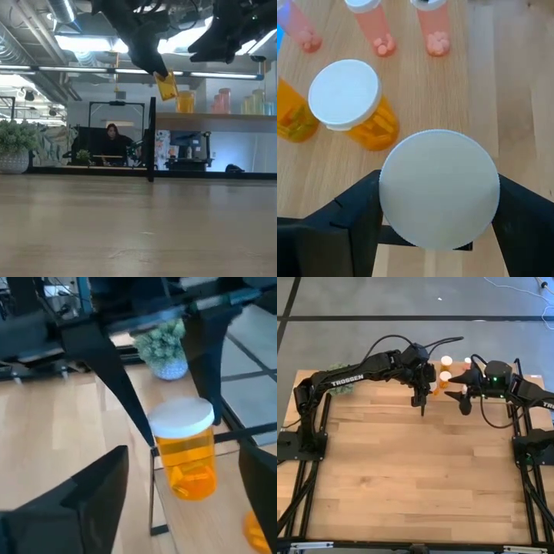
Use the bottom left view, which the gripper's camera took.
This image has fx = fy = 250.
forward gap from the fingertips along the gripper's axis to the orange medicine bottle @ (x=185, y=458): 5.5 cm
